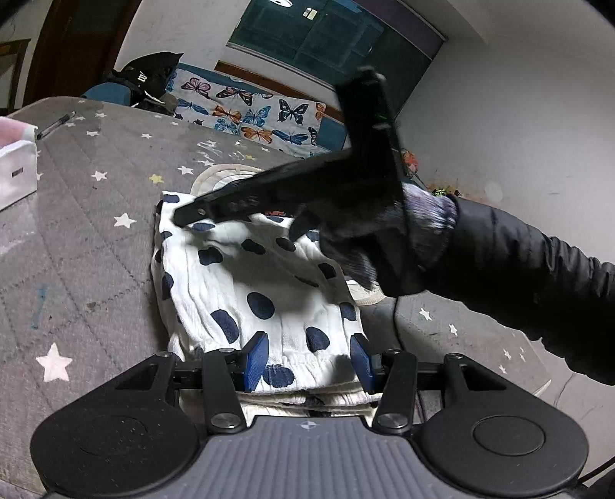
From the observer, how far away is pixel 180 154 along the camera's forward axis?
39.0cm

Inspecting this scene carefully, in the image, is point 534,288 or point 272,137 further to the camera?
point 272,137

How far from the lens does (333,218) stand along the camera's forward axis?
0.638ft

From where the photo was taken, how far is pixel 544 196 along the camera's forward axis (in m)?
1.475

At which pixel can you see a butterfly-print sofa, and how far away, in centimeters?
(250, 115), 169.3 centimeters

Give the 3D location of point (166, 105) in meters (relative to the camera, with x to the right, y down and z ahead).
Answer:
(-0.784, -0.898, 1.229)

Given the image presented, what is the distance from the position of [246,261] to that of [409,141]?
307.3cm

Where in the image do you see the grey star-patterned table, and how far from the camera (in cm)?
[88, 230], 19.3 cm

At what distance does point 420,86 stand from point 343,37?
1.068 meters

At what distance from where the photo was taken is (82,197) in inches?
8.46

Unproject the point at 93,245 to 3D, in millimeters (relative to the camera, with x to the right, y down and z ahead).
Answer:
(-179, -20, 186)

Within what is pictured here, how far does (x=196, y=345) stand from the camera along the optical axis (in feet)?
0.438

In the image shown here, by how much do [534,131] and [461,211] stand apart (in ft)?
7.673

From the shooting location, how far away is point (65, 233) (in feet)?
0.574

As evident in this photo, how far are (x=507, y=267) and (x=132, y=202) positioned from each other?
14.32 inches

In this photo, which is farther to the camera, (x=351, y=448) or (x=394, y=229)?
(x=394, y=229)

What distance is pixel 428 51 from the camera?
2.369 meters

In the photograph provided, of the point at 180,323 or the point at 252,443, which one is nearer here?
the point at 252,443

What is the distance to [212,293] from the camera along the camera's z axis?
16.7 cm
